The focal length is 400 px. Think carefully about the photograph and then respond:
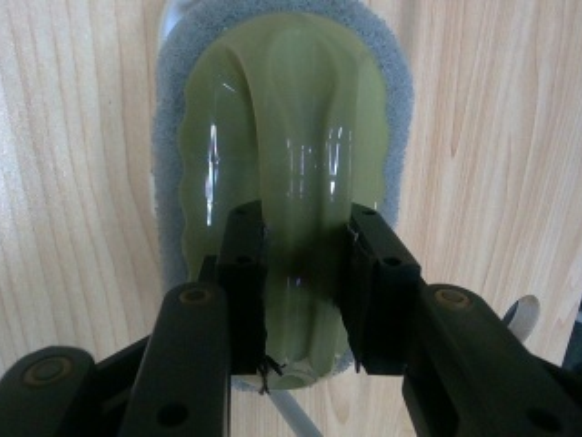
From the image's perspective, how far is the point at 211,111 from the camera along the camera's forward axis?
3.48 inches

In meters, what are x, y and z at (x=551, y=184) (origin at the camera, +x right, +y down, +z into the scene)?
(0.181, -0.023, 0.288)

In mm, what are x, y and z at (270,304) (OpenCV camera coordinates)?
(-5, 20, 91)

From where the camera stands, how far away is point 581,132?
285 millimetres

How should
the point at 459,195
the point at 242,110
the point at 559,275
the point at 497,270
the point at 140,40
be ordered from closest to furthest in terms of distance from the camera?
the point at 242,110 → the point at 140,40 → the point at 459,195 → the point at 497,270 → the point at 559,275

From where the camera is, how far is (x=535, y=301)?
33.0 centimetres

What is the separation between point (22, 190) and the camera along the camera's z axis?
0.129 metres

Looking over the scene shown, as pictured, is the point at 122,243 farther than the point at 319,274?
Yes

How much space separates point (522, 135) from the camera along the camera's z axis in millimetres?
255

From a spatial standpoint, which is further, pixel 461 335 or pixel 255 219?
pixel 255 219

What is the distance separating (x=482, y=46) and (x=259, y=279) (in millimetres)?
204

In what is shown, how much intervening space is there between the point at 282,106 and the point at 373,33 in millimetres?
38

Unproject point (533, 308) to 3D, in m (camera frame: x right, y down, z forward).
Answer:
(0.195, 0.073, 0.332)

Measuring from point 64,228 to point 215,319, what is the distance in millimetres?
105

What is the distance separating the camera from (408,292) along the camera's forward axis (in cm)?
7.7

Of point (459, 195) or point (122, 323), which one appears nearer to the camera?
point (122, 323)

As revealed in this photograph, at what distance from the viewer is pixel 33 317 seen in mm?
143

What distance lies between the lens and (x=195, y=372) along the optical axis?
0.053m

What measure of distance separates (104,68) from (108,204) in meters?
0.049

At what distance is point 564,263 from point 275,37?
344 millimetres

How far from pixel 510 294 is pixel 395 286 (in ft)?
0.899

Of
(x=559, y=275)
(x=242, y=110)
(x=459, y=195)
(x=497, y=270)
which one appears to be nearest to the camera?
(x=242, y=110)

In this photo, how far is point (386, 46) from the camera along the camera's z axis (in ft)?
0.343
